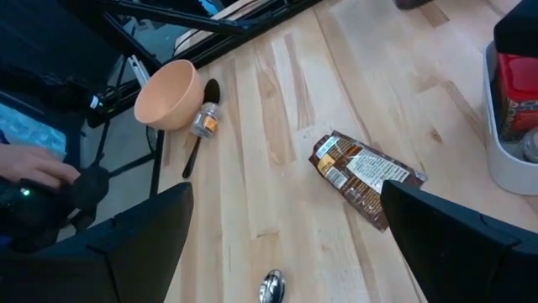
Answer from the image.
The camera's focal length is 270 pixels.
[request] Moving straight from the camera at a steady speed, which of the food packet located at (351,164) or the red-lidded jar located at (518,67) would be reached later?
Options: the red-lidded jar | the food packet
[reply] the food packet
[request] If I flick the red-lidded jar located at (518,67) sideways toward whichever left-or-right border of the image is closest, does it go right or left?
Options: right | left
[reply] right
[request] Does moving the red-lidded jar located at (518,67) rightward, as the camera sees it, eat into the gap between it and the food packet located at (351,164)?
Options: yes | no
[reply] no
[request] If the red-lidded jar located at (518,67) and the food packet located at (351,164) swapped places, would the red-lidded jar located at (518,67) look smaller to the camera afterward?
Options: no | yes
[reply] yes
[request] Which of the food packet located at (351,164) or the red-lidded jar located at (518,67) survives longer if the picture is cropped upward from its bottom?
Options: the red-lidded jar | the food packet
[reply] the red-lidded jar
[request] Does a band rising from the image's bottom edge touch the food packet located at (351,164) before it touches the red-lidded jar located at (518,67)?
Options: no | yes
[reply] yes
